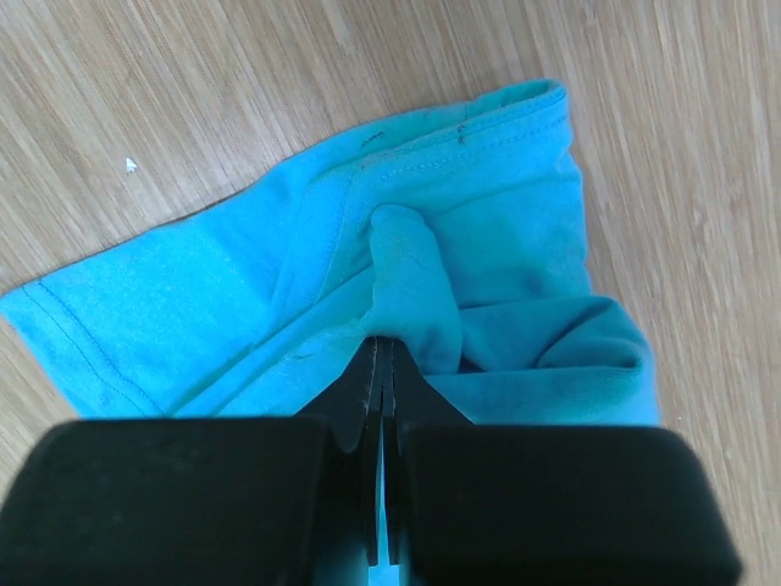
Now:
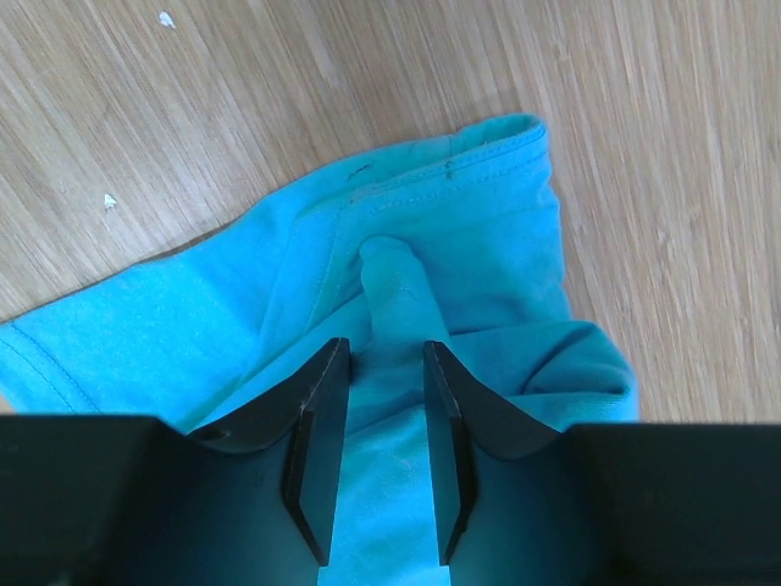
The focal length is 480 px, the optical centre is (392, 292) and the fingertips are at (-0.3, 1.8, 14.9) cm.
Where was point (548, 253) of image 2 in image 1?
[568, 227]
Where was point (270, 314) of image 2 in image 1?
[281, 282]
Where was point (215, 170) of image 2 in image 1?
[231, 136]
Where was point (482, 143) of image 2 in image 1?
[497, 107]
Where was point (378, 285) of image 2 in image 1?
[386, 251]
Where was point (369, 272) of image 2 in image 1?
[378, 241]
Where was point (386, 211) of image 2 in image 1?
[396, 177]
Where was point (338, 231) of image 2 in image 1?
[349, 198]
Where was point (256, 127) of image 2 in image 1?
[272, 94]
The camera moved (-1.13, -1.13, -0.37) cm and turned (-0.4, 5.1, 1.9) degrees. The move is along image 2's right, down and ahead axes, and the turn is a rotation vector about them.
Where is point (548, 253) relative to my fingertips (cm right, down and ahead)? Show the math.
Match in image 1: (568, 227)
Lens distortion: small
Without the rotation = (568, 227) rotated by (0.4, -5.1, -1.9) degrees = (519, 220)
Parallax in y = 220 - 253 = -33 px
Pixels from centre = 220 - 292 = -72 px
Depth = (focal length * move down - pixels from centre * move ahead) / parallax = (480 * (-1.13) - (-72) * (-0.37)) / (-33) = (-542.4 - 26.64) / (-33) = -569.04 / (-33) = 17.2 cm
Right of the camera = (x - centre x) * depth / focal length = (548 - 392) * 17.2 / 480 = 5.6 cm
Down from the camera = (y - centre y) * depth / focal length = (253 - 292) * 17.2 / 480 = -1.4 cm
Offset = (right, down, depth) - fingertips = (5.6, -1.4, 17.2) - (-0.3, 1.8, 14.9) = (5.9, -3.2, 2.3) cm
Between the fingers? no
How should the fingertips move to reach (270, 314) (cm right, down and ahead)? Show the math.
Match in image 1: (281, 282)
Lens distortion: small
Without the rotation = (281, 282) rotated by (0.4, -5.1, -1.9) degrees = (235, 283)
Parallax in x = 235 - 270 = -35 px
Pixels from centre = 235 - 392 = -157 px
Depth = (focal length * move right - pixels from centre * move ahead) / parallax = (480 * (-1.13) - (-157) * (-0.37)) / (-35) = (-542.4 - 58.09) / (-35) = -600.49 / (-35) = 17.2 cm
Right of the camera = (x - centre x) * depth / focal length = (270 - 392) * 17.2 / 480 = -4.4 cm
Down from the camera = (y - centre y) * depth / focal length = (314 - 292) * 17.2 / 480 = 0.8 cm
Offset = (right, down, depth) - fingertips = (-4.4, 0.8, 17.2) - (-0.3, 1.8, 14.9) = (-4.1, -1.0, 2.3) cm
Between the fingers? no
